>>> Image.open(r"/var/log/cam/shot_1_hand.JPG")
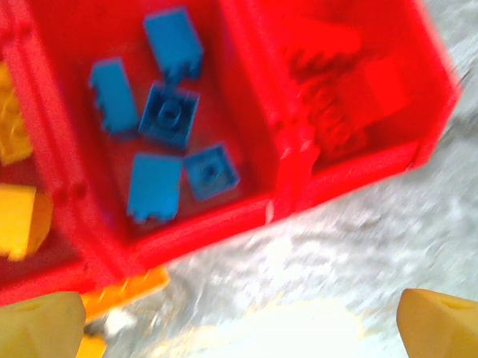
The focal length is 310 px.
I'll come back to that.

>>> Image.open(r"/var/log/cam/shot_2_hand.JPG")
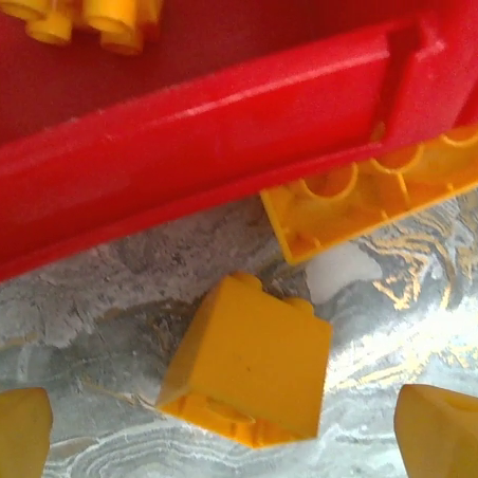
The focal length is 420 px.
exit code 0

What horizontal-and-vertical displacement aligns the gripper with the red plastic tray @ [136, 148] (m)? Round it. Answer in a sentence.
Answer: Move 0.01 m left and 0.06 m up to align with the red plastic tray @ [136, 148].
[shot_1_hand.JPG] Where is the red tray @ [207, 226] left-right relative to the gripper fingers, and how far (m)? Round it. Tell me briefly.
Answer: Probably 0.02 m left.
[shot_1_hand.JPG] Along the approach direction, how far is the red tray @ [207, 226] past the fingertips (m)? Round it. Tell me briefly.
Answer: Estimated 0.10 m.
